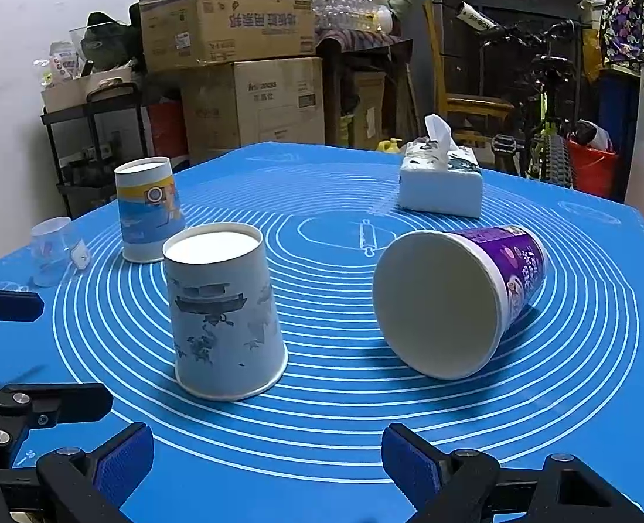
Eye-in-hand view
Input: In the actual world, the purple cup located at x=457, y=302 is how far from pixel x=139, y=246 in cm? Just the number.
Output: 28.5
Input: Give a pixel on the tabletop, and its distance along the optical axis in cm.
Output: x=334, y=481, 17.8 centimetres
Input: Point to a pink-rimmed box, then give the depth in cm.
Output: pink-rimmed box not visible
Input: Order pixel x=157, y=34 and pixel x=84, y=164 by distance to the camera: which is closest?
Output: pixel x=157, y=34
